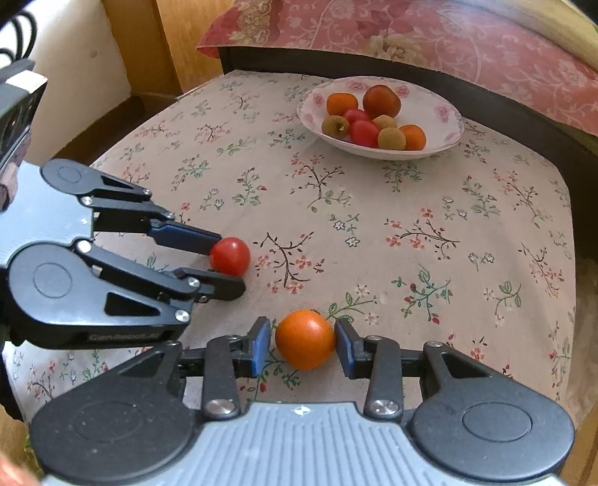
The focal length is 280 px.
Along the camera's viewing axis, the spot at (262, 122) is thirty-one centimetres out.
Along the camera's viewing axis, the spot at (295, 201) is twenty-three centimetres out.
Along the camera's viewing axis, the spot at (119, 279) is eleven centimetres out.
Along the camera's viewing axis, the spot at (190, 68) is sixty-nine centimetres out.
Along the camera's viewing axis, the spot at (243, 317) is eighteen centimetres out.
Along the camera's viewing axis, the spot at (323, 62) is thirty-five centimetres out.
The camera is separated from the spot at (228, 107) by thirty-five centimetres.
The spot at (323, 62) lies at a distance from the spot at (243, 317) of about thirty-nine centimetres.
